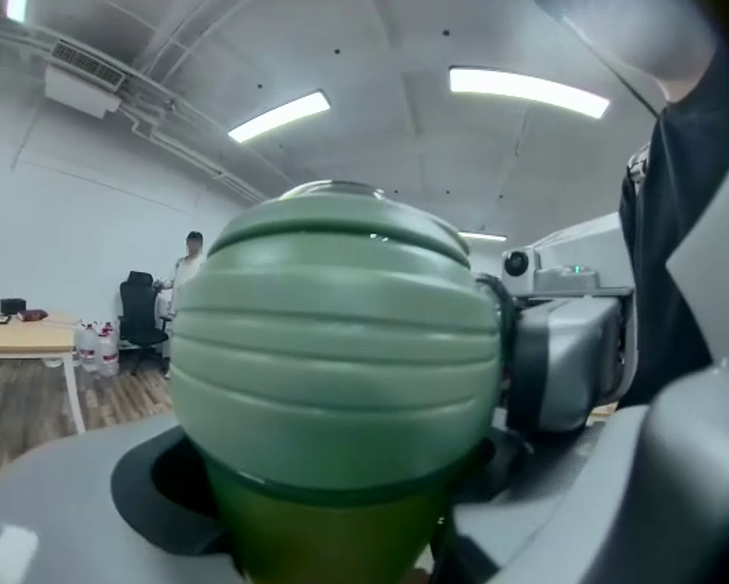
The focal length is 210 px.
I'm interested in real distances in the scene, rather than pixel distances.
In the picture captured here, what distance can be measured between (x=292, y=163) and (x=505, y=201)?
432.1 centimetres

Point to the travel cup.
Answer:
(309, 560)

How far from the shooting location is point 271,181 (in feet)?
11.982

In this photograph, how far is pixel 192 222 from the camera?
2.391 meters

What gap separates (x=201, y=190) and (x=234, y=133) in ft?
4.612

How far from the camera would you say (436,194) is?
13.589 ft

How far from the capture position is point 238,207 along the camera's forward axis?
316.5cm

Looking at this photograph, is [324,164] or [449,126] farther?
[324,164]

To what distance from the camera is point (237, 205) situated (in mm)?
3134

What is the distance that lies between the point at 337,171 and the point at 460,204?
274.0 cm

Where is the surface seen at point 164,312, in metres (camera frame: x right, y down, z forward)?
(-2.602, 0.248, 1.950)

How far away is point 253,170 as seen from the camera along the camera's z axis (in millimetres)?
3196

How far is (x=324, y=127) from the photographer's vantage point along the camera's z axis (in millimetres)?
2574

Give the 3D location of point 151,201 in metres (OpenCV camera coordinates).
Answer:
(-2.748, -1.267, 1.738)

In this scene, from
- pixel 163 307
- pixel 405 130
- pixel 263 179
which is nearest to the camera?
pixel 163 307

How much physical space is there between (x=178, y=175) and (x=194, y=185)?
303 millimetres

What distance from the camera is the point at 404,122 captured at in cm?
238.9

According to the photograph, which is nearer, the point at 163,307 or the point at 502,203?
the point at 163,307
